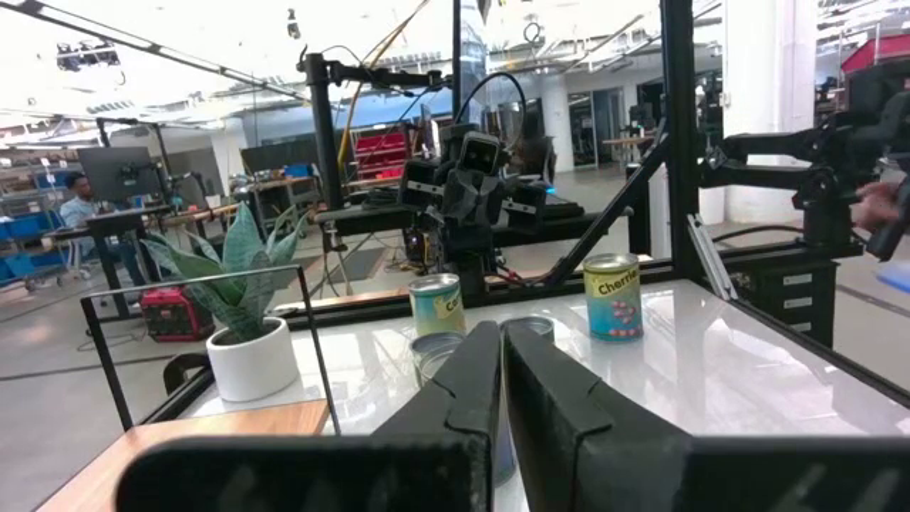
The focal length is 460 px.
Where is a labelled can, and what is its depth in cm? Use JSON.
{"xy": [612, 269], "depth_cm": 55.0}
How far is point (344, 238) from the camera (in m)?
1.17
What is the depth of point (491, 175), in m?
0.61
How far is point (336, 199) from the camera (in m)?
1.22
